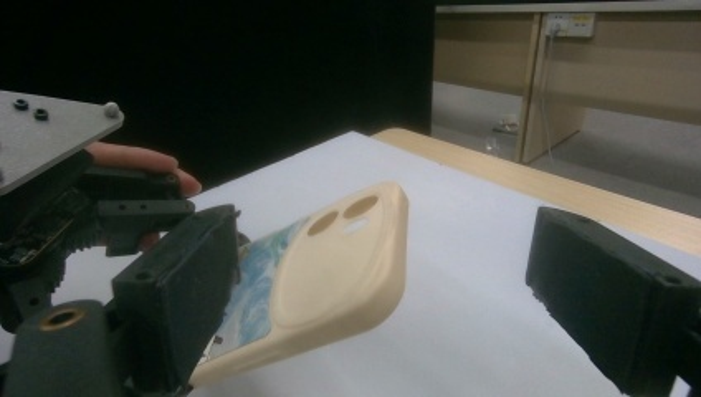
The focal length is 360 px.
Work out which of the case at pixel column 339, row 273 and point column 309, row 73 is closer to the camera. The case at pixel column 339, row 273
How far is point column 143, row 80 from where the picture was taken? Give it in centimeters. Approx. 79.5 cm
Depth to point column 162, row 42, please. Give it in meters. Approx. 0.810 m
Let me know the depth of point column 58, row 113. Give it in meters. Approx. 0.137 m
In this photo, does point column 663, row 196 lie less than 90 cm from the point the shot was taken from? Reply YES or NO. NO
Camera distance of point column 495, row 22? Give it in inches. Approx. 62.3 in
